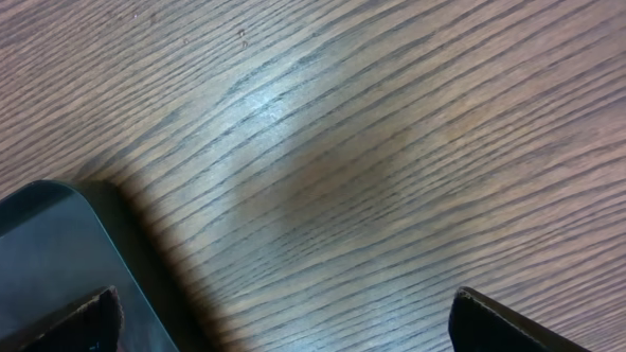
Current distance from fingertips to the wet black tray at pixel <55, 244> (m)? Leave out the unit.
0.190
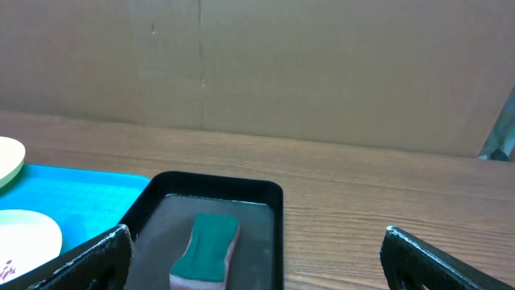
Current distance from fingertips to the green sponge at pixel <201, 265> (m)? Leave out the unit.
0.193
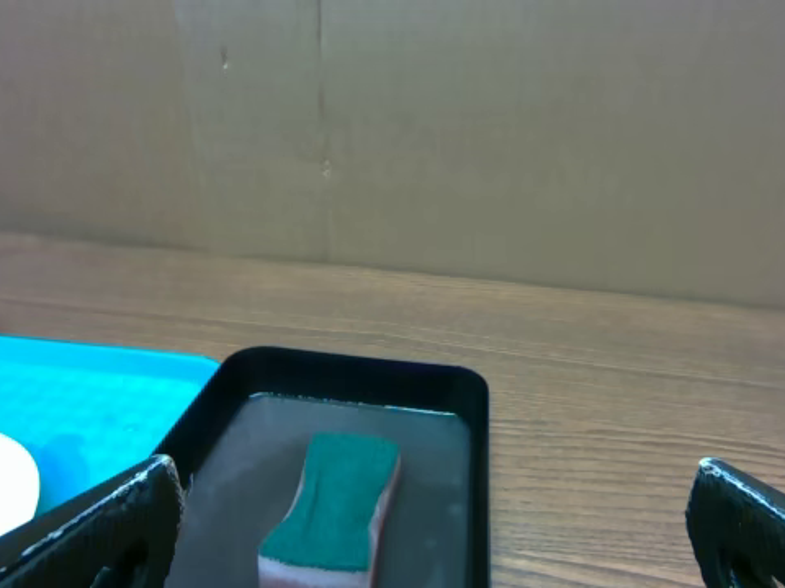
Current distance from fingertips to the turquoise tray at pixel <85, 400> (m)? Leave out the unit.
0.382
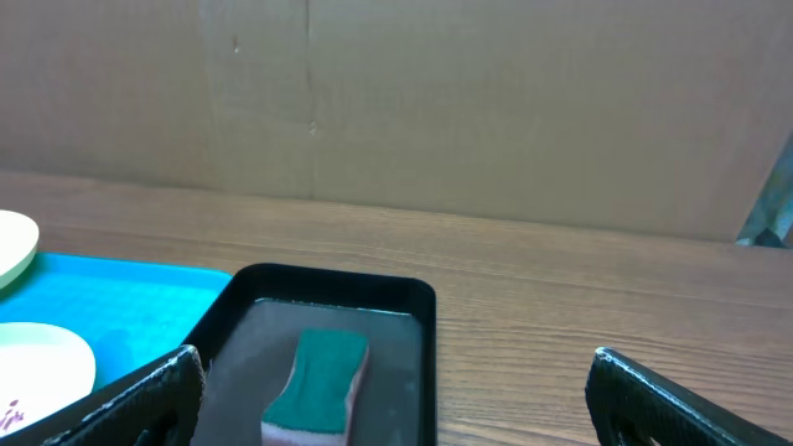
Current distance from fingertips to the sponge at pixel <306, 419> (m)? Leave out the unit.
0.188
